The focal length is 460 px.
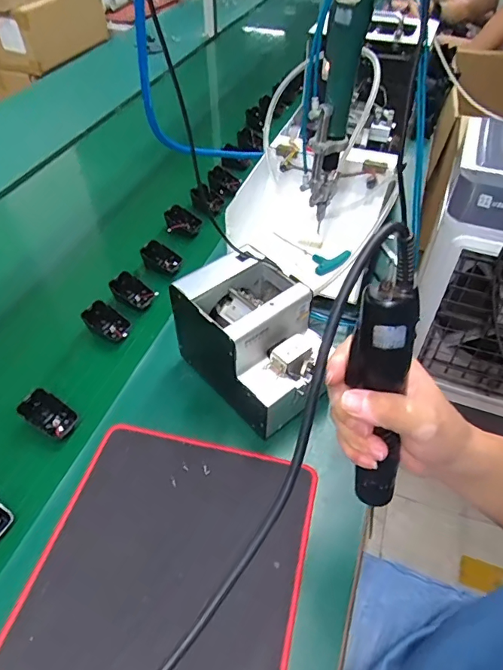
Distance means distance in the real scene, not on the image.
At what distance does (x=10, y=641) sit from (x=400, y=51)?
947 mm

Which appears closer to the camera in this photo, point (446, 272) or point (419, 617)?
point (419, 617)

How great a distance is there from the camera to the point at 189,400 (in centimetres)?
62.2

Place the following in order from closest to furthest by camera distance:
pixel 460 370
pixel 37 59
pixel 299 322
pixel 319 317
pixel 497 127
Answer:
pixel 299 322, pixel 319 317, pixel 497 127, pixel 460 370, pixel 37 59

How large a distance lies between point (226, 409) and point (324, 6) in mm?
471

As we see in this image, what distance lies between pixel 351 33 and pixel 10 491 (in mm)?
1162

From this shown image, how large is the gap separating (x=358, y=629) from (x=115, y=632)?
289mm

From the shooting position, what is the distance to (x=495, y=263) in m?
0.770

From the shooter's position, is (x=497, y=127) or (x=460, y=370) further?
(x=460, y=370)

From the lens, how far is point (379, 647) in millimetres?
536

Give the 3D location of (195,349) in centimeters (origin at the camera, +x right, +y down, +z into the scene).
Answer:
(-7.5, 2.0, 61.2)

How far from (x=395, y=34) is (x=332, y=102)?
0.323 m

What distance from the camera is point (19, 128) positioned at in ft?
3.161

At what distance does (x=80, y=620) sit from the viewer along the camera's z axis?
1.501 feet

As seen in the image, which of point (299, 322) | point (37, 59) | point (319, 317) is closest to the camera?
point (299, 322)

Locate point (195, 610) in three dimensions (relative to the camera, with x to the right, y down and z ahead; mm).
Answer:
(-60, 293, 485)

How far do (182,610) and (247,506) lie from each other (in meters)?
0.124

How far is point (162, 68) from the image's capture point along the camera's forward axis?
140.4 cm

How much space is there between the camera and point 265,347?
1.823ft

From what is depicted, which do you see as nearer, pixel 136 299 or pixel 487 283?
pixel 136 299

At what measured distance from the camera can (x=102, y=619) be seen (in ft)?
1.520

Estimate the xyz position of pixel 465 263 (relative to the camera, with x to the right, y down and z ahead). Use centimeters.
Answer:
(37.3, -12.5, 79.5)

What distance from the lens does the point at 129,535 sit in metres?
0.502
